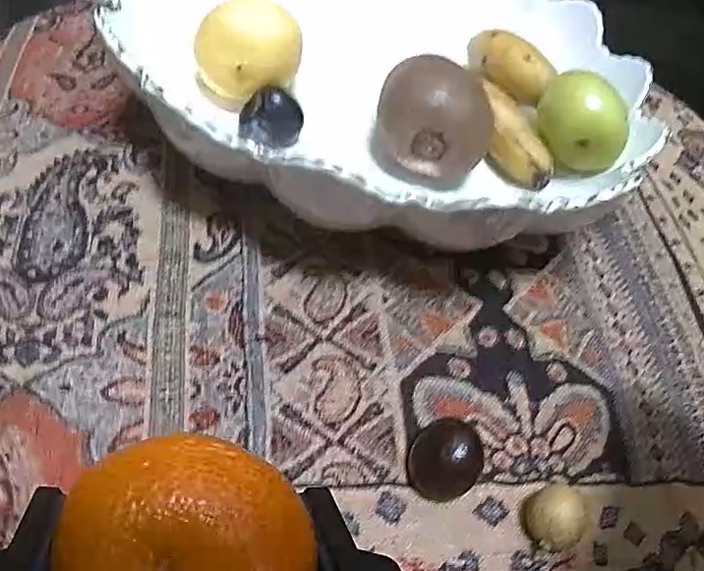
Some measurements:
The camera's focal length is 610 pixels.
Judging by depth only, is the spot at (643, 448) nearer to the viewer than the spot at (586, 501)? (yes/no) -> No
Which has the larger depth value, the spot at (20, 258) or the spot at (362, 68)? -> spot at (362, 68)
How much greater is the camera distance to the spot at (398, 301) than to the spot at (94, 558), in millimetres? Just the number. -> 173
